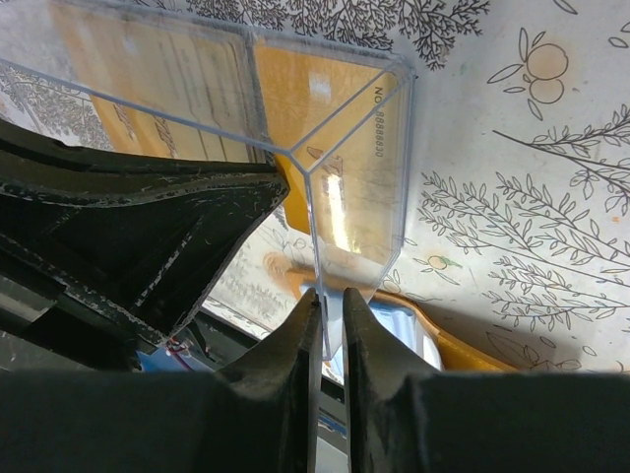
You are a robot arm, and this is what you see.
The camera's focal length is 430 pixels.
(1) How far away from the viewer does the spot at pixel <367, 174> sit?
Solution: 6.3 inches
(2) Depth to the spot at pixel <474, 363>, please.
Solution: 7.3 inches
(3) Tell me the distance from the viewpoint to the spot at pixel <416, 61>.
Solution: 5.2 inches
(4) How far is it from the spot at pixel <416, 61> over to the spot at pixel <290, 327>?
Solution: 3.5 inches
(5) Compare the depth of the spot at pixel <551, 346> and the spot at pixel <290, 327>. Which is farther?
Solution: The spot at pixel <551, 346>
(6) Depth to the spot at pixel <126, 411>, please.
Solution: 1.3 inches
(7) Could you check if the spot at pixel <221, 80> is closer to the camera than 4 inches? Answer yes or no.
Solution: No
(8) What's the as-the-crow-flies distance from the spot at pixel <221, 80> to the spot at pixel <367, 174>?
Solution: 2.9 inches
